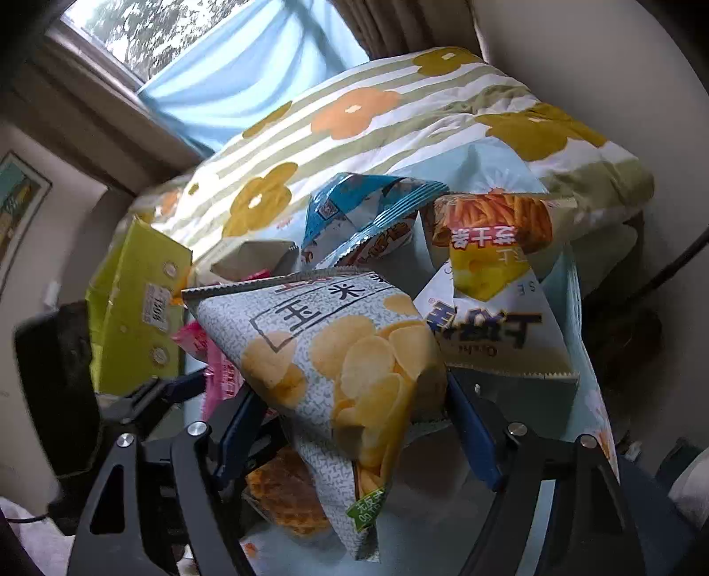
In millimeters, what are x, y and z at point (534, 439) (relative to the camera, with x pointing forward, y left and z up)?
(63, -56, -43)

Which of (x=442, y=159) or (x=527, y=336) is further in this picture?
(x=442, y=159)

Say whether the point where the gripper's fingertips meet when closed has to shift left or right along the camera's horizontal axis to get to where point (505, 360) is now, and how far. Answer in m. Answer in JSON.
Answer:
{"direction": "right", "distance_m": 0.074}

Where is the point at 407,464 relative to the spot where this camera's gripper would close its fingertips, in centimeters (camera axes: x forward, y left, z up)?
(3.1, -3.5, -7.4)

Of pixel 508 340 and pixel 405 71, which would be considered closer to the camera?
pixel 508 340

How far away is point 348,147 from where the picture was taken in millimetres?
610

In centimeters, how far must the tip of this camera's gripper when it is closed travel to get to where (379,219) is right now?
9.5

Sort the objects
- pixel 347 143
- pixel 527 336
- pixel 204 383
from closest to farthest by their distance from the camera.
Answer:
pixel 527 336 < pixel 204 383 < pixel 347 143

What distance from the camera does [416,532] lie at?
138 mm

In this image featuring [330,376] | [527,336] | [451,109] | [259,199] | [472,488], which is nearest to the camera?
[330,376]

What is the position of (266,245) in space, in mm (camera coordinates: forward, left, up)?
(258, 88, 58)

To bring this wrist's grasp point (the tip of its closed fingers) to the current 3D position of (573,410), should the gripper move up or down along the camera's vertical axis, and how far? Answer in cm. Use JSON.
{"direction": "down", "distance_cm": 2.3}

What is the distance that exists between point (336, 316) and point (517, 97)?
0.709 metres

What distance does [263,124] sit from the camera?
877mm

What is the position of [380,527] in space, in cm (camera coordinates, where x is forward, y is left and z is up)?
(14.9, -1.9, -16.6)

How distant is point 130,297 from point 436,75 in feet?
2.998

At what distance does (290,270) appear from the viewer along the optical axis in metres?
0.275

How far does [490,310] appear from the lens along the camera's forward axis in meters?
0.115

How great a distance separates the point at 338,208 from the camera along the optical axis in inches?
6.68

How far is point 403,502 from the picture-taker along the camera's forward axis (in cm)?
15.2

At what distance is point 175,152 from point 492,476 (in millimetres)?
1759

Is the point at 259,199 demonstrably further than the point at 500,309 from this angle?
Yes

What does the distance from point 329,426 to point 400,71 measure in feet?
3.328

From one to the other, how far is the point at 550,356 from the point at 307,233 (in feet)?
0.529

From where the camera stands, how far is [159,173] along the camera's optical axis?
47.78 inches

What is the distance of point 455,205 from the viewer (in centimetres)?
14.5

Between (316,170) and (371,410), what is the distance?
66.8 cm
